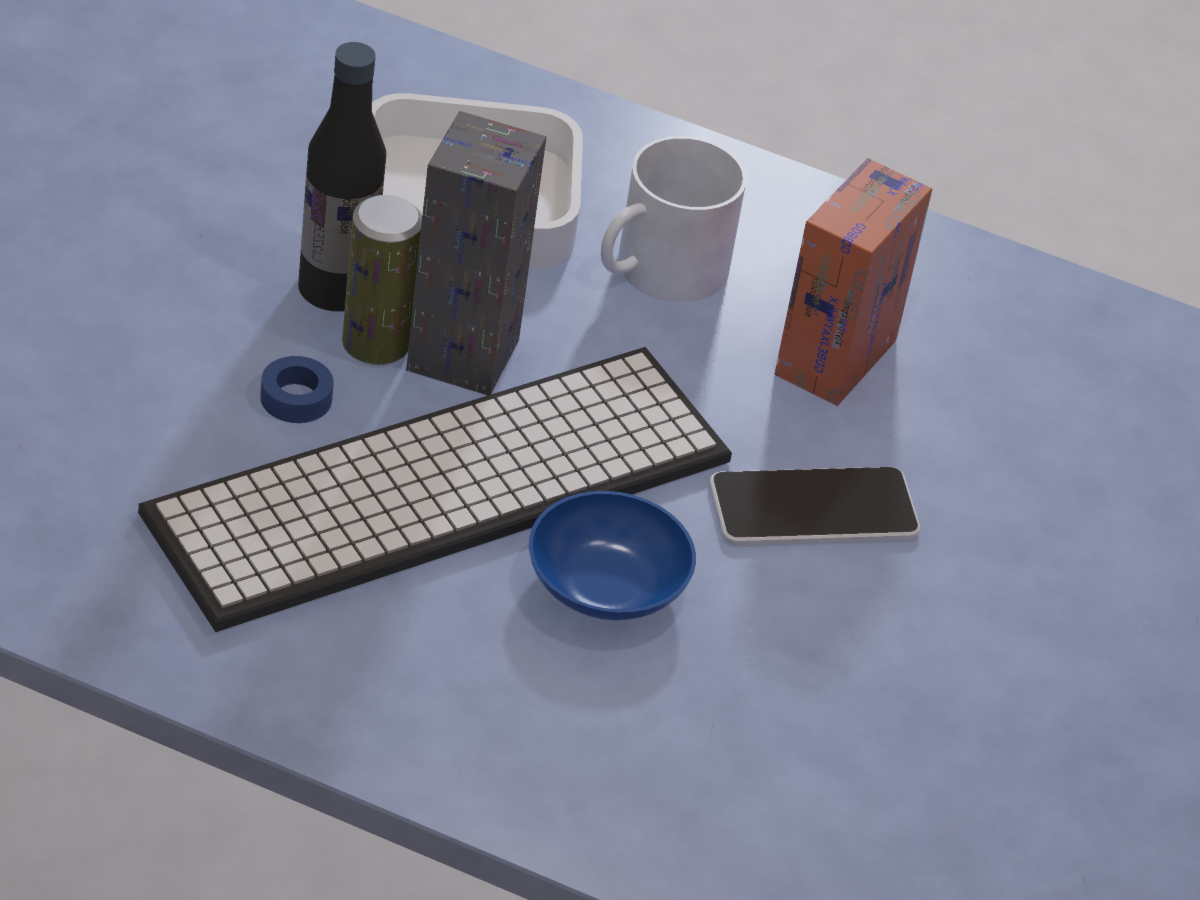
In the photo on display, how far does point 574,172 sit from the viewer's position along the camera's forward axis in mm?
2780

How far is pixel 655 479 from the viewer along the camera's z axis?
257.8cm

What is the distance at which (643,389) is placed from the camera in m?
2.64

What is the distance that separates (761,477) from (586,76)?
1717 millimetres

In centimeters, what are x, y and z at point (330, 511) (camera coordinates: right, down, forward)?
(-19.8, 4.5, 250.9)

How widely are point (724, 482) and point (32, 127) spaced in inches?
26.26

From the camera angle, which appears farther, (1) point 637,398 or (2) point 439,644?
(1) point 637,398

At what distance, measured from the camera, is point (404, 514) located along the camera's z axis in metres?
2.51

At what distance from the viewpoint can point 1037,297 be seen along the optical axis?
280.0 centimetres

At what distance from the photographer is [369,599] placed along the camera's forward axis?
2469 mm

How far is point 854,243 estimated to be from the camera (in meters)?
2.57

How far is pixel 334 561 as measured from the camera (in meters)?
2.47

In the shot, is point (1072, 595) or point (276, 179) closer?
point (1072, 595)

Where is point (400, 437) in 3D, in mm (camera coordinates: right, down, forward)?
(-150, -9, 2569)

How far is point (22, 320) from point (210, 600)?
338 millimetres

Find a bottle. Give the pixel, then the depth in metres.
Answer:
(340,177), 2.594 metres

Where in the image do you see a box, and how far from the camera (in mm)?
[852,281], 2593 mm

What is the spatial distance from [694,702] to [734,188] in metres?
0.50
